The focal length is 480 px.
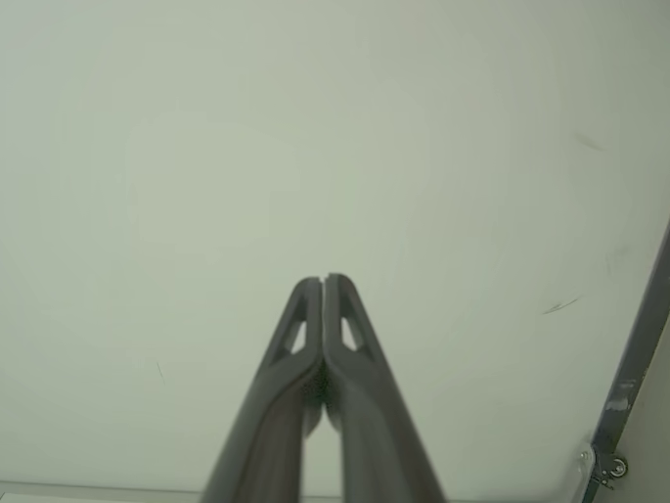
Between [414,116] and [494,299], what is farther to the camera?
[494,299]

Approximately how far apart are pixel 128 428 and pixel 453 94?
85.2cm

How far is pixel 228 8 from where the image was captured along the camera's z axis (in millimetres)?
640

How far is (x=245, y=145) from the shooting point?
0.717m

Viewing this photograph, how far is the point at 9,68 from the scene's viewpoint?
65.1cm

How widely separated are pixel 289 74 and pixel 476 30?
0.247 m

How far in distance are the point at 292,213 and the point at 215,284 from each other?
18.5 centimetres

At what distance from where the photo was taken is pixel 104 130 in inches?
27.30

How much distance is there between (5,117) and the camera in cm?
67.8

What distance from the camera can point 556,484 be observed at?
1.027 meters

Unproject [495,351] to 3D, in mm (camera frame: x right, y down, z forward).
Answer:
(293, 184, 887)

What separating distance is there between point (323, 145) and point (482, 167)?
0.776 feet

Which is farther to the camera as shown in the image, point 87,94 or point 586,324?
point 586,324

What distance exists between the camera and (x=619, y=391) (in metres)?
0.918

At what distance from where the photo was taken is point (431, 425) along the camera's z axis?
3.168 feet

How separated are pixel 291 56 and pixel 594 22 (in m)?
0.388

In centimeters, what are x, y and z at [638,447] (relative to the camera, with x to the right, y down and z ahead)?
(57.1, 36.8, 89.3)

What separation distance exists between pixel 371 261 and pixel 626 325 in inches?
18.37

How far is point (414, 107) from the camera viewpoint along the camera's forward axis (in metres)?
0.703

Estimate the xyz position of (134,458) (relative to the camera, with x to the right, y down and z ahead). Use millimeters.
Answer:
(-434, 445, 965)

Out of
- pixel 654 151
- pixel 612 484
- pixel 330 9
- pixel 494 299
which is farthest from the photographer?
pixel 612 484

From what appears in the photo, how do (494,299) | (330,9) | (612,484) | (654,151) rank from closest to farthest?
1. (330,9)
2. (654,151)
3. (494,299)
4. (612,484)

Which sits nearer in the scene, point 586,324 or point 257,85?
point 257,85
